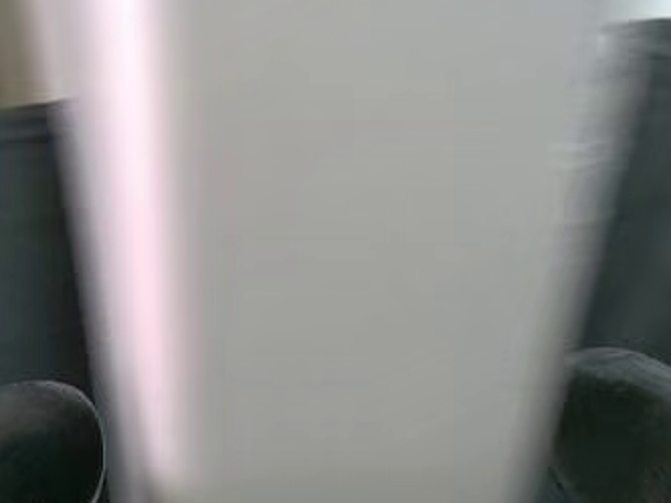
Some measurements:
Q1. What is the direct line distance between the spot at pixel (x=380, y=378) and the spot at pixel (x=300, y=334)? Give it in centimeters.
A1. 0.9 centimeters

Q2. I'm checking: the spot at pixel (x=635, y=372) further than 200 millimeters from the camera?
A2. No

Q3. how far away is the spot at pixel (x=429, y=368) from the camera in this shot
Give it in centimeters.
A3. 7.0 centimeters

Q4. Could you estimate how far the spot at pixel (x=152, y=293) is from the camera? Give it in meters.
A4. 0.064 meters

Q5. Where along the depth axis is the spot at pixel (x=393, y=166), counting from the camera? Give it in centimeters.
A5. 6.2 centimeters

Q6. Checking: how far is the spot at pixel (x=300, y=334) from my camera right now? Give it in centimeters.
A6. 6.6 centimeters

